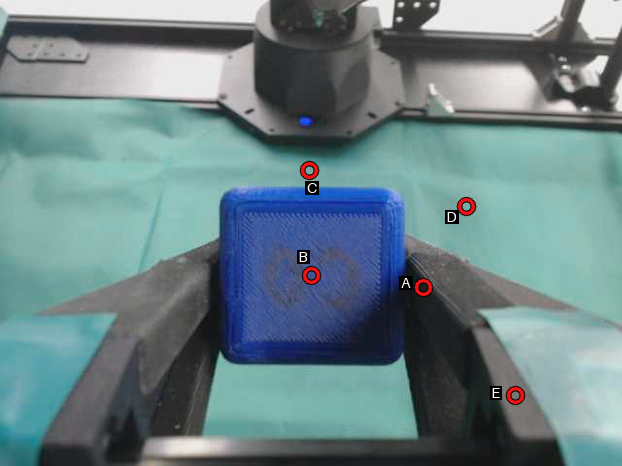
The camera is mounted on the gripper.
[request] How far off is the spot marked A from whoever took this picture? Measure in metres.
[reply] approx. 0.132 m
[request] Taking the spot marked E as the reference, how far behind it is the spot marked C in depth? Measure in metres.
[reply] approx. 0.513 m
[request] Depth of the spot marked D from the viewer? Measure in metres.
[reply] approx. 0.577 m
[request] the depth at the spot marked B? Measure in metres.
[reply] approx. 0.125 m
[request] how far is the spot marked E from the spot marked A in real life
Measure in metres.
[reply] approx. 0.045 m
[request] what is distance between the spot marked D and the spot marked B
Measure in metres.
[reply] approx. 0.477 m
